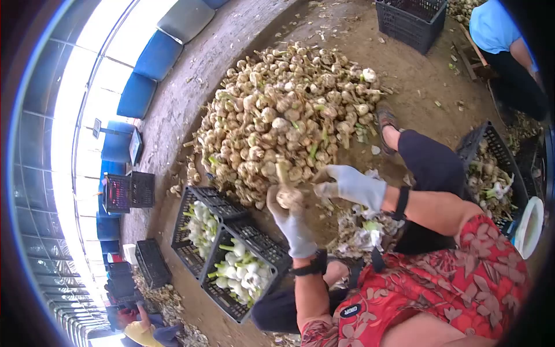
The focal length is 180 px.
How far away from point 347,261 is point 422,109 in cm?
71.2

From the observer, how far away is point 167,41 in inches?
42.15

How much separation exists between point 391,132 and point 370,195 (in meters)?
0.401

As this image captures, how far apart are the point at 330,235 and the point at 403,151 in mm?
455

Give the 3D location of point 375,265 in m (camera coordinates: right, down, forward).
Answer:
(0.240, 0.251, 0.377)

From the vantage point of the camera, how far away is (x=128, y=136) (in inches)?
53.85

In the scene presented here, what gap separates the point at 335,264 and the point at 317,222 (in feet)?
0.640

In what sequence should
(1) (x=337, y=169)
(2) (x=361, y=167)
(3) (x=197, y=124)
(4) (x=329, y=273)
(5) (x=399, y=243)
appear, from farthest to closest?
(3) (x=197, y=124) → (2) (x=361, y=167) → (4) (x=329, y=273) → (5) (x=399, y=243) → (1) (x=337, y=169)

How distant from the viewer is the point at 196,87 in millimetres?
1043

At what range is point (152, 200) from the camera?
3.548 ft

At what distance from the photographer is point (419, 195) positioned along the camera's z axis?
0.788 ft

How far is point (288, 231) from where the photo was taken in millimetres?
350

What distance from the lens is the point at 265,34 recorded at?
881 mm

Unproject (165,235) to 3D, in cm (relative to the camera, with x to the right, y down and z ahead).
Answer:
(-100.2, 55.2, 117.9)

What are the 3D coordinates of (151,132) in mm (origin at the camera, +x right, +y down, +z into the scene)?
(-1272, -357, 1315)

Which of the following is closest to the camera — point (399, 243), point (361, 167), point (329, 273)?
point (399, 243)

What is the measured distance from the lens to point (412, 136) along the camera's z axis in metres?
0.391

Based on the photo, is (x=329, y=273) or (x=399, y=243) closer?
(x=399, y=243)

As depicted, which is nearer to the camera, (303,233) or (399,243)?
(303,233)

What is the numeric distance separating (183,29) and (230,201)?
1.980 meters

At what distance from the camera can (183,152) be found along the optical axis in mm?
1029

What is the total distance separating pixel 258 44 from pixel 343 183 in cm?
104.7

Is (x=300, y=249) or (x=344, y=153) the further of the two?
(x=344, y=153)
